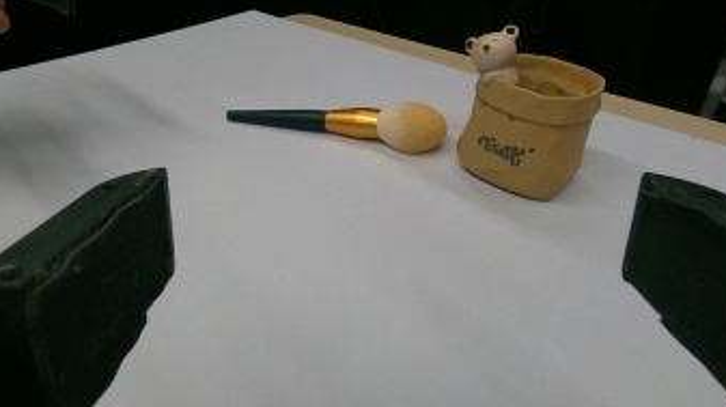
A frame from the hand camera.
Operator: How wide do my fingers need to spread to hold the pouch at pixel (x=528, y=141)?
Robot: Around 7.4 centimeters.
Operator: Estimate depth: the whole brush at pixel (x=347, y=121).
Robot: Around 37.9 centimeters.
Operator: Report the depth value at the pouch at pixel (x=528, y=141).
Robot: Around 29.3 centimeters.
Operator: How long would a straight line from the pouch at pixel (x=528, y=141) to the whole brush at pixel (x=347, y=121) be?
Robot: Around 14.3 centimeters.
